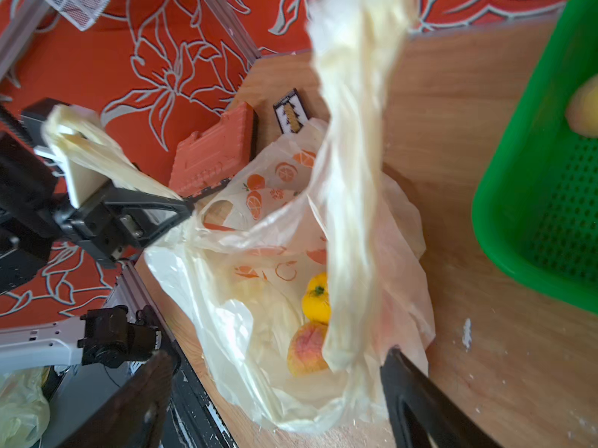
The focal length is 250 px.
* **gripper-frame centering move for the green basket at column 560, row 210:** Right: 30 centimetres / down: 2 centimetres
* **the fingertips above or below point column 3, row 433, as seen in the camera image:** Above
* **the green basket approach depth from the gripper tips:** 18 centimetres
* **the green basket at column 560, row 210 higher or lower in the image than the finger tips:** Higher
